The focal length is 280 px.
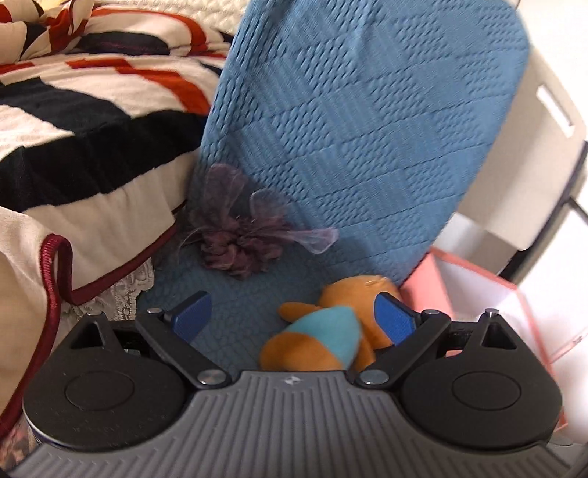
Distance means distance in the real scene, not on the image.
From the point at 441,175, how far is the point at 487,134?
90 millimetres

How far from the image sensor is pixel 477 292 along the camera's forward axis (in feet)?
1.571

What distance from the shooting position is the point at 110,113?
0.238 metres

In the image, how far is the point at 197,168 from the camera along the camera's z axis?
13.08 inches

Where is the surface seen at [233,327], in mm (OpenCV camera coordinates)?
(-78, 118, 319)

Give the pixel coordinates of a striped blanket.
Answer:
[74,121]

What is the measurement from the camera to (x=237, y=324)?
12.82 inches

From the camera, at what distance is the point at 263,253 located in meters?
0.387

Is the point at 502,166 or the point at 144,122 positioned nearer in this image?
the point at 144,122

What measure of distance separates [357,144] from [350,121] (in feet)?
0.099

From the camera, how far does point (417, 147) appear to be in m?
0.309

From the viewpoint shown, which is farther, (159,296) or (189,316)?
(159,296)

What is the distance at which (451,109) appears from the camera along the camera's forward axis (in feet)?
0.903

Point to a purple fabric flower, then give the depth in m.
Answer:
[235, 242], 0.379 m

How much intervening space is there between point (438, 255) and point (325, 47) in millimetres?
359

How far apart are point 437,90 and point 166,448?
36.9 cm

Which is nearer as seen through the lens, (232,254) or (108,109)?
(108,109)

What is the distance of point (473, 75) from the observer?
24.7 cm

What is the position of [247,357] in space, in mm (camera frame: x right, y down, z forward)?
(-58, 148, 298)
